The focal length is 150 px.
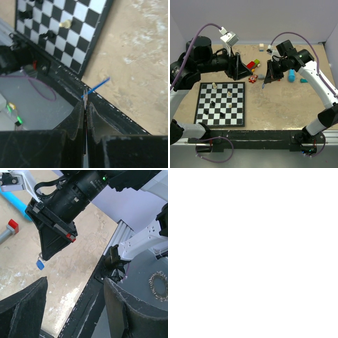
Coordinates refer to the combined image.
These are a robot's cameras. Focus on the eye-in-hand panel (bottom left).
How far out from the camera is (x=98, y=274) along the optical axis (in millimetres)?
675

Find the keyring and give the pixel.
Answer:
(40,265)

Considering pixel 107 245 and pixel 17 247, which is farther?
pixel 107 245

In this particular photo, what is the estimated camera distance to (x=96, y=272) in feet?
2.209

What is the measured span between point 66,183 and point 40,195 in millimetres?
50

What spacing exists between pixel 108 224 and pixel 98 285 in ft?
1.134

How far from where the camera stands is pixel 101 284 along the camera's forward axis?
0.665m

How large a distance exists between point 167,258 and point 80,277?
597 mm

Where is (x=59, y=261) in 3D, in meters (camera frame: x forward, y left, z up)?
(0.625, 0.101, -0.033)

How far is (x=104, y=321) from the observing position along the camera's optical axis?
596mm

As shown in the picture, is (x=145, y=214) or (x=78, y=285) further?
(x=145, y=214)

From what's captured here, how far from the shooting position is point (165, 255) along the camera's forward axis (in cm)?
85.5

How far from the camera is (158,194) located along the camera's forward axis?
27.7cm

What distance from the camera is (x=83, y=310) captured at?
0.587m

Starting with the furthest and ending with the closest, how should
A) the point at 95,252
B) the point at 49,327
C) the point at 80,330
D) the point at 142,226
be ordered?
the point at 142,226 → the point at 95,252 → the point at 80,330 → the point at 49,327

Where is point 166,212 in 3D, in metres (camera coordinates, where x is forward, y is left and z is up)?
(0.397, -0.219, 0.111)

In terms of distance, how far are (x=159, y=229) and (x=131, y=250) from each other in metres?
0.135

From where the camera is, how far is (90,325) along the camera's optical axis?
0.573m
